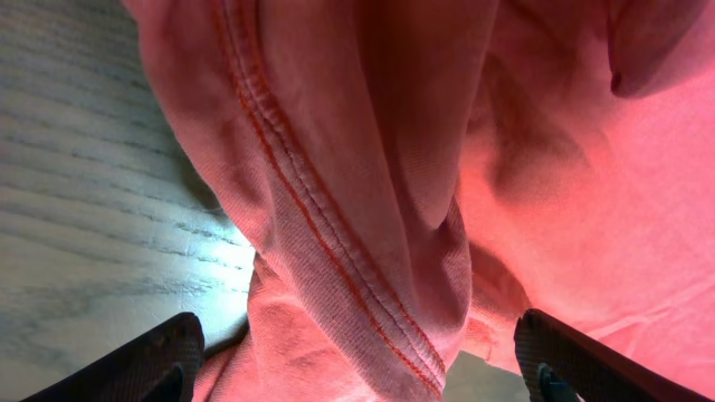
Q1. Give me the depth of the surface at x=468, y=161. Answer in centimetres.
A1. about 12.1 cm

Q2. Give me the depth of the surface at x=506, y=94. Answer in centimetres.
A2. about 11.4 cm

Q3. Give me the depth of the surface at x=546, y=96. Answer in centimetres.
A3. about 11.6 cm

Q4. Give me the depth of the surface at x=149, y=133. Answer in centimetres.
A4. about 10.3 cm

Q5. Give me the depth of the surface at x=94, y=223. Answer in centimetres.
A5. about 11.2 cm

